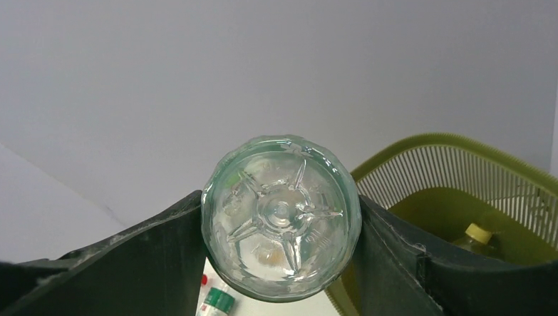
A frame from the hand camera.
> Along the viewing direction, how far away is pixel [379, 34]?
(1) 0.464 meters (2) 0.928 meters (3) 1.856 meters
1
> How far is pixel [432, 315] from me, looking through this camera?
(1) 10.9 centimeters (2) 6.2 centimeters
2
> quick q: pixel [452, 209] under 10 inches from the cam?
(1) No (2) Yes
1
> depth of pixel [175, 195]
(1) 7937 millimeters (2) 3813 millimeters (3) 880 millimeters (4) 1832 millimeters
3
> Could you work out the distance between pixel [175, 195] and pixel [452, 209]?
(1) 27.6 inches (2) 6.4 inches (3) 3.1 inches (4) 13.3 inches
1
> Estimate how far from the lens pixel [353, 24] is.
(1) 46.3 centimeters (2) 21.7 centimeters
1
